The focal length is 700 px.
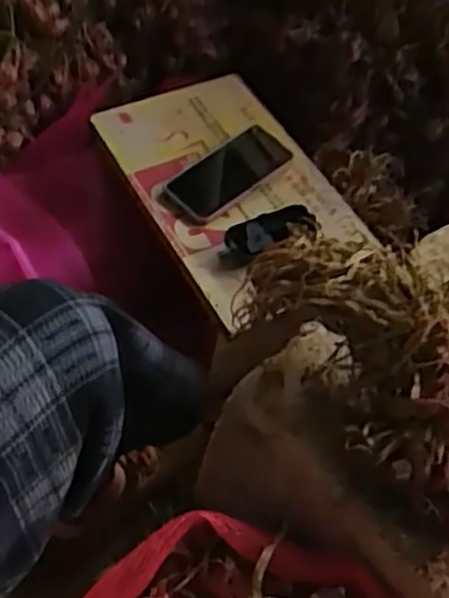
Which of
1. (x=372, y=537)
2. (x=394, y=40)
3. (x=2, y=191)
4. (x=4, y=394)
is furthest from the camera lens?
(x=394, y=40)

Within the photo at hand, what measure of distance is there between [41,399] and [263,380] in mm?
284

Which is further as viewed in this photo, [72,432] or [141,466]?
[141,466]

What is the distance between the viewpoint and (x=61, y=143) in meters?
0.982

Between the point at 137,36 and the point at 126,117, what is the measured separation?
0.218 meters

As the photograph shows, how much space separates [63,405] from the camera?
39.7cm

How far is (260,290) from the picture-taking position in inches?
23.26

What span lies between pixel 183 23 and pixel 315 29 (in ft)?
0.641

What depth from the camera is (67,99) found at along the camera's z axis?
3.433ft

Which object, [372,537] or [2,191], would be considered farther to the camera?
[2,191]

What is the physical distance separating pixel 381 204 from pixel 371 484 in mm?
489

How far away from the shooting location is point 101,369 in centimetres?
42.1

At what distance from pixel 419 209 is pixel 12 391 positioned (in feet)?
2.561

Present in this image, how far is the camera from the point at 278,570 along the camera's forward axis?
1.804 feet

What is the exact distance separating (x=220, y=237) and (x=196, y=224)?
1.42 inches

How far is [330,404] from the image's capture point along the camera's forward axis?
60.0 centimetres

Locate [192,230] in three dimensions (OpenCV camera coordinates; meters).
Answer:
(-0.042, -0.080, 0.882)

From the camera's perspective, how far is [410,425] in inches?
21.57

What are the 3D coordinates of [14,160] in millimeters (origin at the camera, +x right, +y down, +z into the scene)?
(-295, -191, 993)

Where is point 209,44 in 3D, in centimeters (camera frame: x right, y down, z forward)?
(-3.0, -37.2, 112.8)

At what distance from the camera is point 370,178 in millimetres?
976

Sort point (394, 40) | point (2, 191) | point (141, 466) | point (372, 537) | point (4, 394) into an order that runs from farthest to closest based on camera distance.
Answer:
point (394, 40) > point (2, 191) > point (141, 466) > point (372, 537) > point (4, 394)
